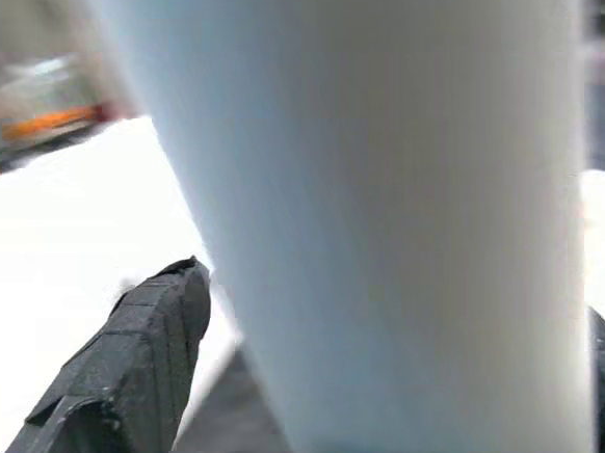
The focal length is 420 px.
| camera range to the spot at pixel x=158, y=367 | 69 mm |
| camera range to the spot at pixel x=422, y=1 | 43 mm |
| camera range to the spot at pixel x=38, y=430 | 58 mm |
